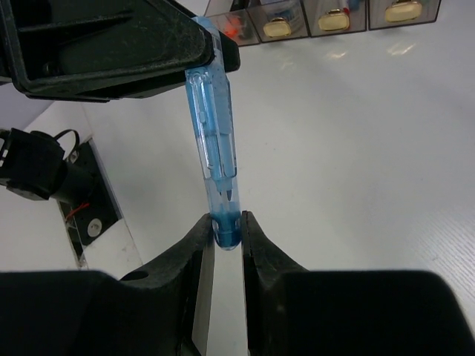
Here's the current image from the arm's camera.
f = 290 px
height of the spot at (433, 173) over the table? It's 0 mm up.
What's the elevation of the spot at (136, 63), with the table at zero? It's 265 mm up.
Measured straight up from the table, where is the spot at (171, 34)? Its height is 267 mm.
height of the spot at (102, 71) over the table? It's 268 mm up.
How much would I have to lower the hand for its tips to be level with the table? The tips are 204 mm up.
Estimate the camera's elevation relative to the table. It's 335 mm up.
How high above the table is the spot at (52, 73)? It's 274 mm up.
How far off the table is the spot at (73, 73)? Its height is 270 mm.
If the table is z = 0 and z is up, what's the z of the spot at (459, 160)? Its height is 0 mm.
